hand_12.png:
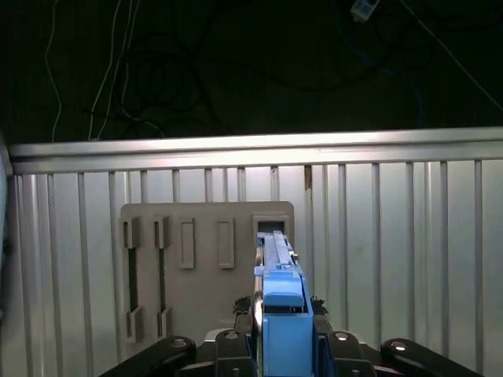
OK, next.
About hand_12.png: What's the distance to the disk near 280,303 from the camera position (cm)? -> Roughly 13.3 cm
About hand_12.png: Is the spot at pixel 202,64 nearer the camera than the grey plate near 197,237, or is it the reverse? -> The grey plate near 197,237
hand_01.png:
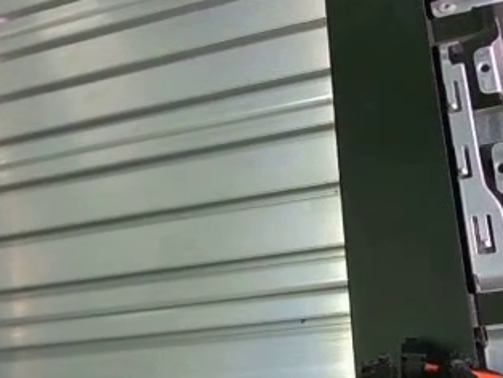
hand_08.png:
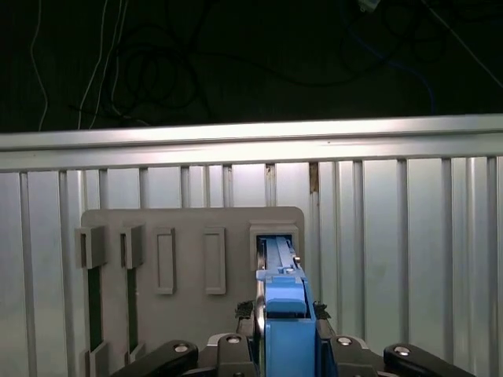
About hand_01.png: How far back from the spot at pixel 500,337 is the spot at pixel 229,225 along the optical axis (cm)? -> Roughly 24.7 cm
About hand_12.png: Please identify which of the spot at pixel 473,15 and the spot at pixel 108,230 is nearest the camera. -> The spot at pixel 108,230
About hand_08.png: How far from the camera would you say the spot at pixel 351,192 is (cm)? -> Roughly 28.4 cm
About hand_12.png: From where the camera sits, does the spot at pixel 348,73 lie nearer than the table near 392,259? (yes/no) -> No
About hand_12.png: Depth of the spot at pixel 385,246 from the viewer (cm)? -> Roughly 36.9 cm
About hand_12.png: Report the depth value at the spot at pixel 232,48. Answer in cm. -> Roughly 118.5 cm
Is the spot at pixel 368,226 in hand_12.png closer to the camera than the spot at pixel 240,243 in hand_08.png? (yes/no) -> No
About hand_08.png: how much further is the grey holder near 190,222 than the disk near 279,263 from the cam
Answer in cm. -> Roughly 10.3 cm
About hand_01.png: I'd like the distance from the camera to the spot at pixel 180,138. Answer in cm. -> Roughly 45.7 cm
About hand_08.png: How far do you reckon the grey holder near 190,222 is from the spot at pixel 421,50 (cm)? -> Roughly 112.1 cm
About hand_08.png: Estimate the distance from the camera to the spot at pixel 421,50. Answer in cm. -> Roughly 105.0 cm
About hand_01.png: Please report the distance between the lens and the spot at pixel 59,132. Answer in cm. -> Roughly 51.3 cm
